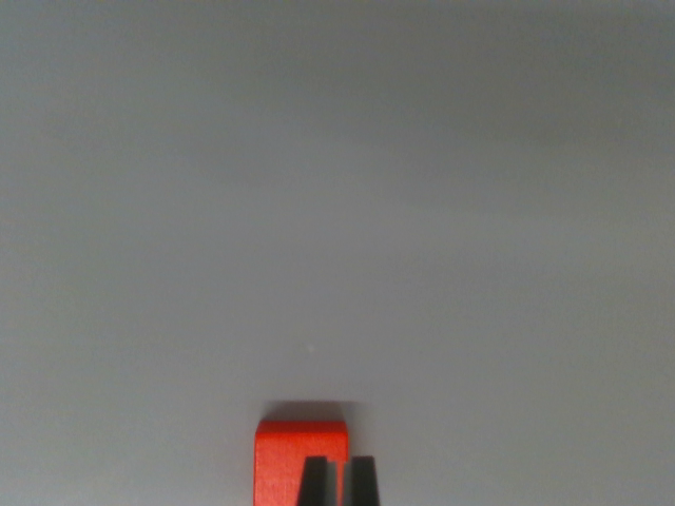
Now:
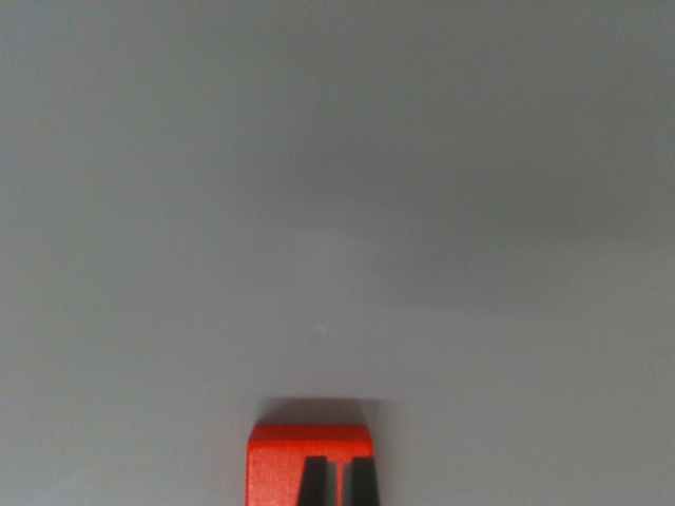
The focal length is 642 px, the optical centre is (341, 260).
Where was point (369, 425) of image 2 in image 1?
[347, 421]
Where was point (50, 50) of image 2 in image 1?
[104, 141]
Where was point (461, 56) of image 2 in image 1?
[413, 142]
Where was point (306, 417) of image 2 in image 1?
[299, 416]
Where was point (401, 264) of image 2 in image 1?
[370, 298]
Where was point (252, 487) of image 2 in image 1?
[259, 467]
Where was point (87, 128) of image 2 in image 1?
[132, 199]
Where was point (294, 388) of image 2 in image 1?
[290, 393]
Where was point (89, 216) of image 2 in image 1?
[134, 265]
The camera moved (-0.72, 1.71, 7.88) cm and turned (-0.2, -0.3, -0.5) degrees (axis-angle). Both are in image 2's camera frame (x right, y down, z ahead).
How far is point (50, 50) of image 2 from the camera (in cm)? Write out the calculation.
Same point in image 1: (104, 141)
Lens distortion: small
With the camera's turn undone = (104, 141) rotated by (0.2, 0.3, 0.5) degrees = (109, 137)
Disparity in y = 137 − 50 = 87 px
Pixels from centre = 137 − 260 = -123 px
Depth = (focal length × move down − pixels from centre × move ahead) / disparity = (642 × 1.71 − (-123) × 7.88) / 87 = (1097.82 − (-969.24)) / 87 = 2067.06 / 87 = 23.8 cm
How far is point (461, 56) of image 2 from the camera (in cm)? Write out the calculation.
Same point in image 1: (413, 142)
Lens distortion: small
With the camera's turn undone = (413, 142) rotated by (0.2, 0.3, 0.5) degrees = (417, 140)
Disparity in y = 140 − 56 = 84 px
Pixels from centre = 140 − 260 = -120 px
Depth = (focal length × move down − pixels from centre × move ahead) / disparity = (642 × 1.71 − (-120) × 7.88) / 84 = (1097.82 − (-945.6)) / 84 = 2043.42 / 84 = 24.3 cm
